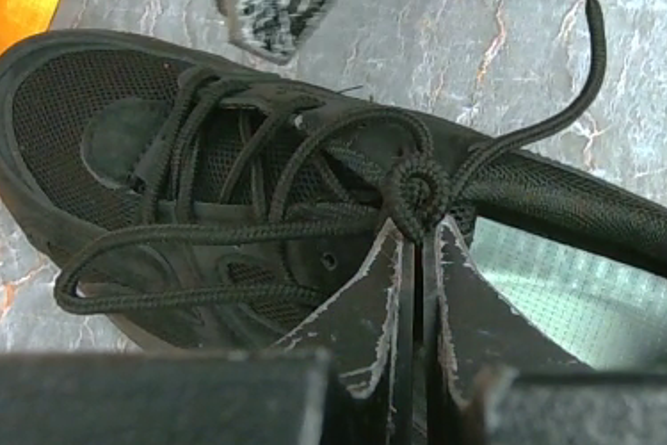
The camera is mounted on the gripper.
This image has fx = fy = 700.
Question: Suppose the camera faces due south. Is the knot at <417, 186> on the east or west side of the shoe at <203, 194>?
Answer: west

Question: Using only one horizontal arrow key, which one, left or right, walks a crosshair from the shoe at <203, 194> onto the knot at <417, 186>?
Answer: right

